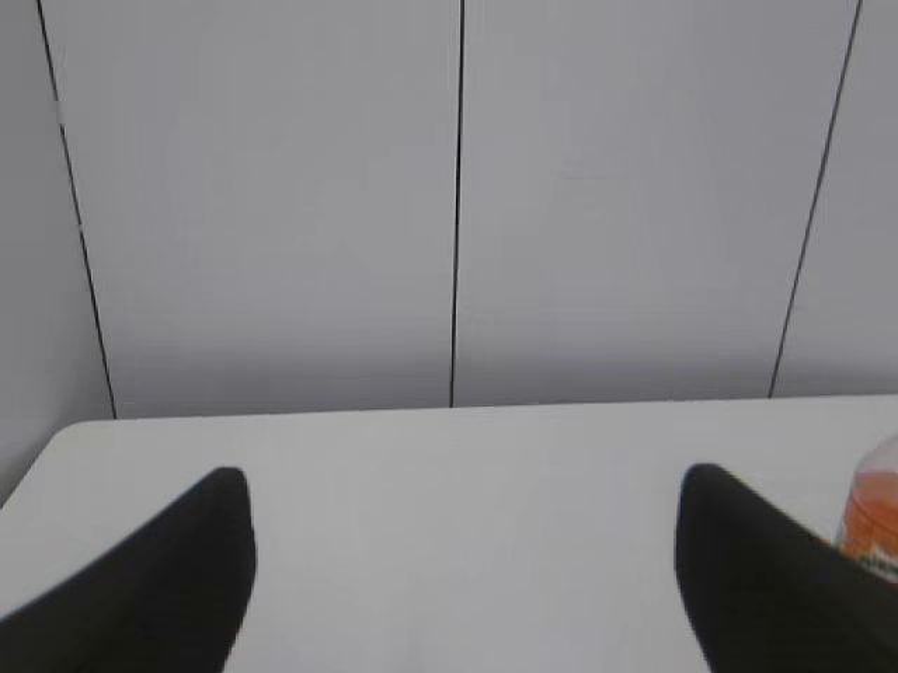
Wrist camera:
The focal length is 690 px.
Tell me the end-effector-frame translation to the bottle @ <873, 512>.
0.180 metres right, then 0.113 metres down, then 0.153 metres forward.
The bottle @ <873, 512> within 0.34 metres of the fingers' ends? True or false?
True.
